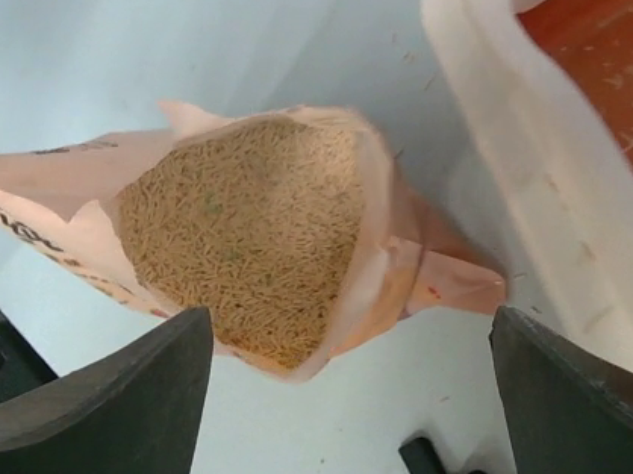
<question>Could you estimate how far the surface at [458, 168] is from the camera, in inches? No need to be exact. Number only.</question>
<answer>15</answer>
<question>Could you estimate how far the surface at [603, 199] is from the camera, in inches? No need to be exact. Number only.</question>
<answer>8</answer>
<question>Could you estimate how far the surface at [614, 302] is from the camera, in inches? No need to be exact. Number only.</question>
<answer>9</answer>
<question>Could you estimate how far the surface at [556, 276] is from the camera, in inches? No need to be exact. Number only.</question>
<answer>10</answer>
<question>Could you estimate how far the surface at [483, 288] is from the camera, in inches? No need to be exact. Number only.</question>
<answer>14</answer>
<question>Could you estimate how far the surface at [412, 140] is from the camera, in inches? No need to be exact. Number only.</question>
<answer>16</answer>
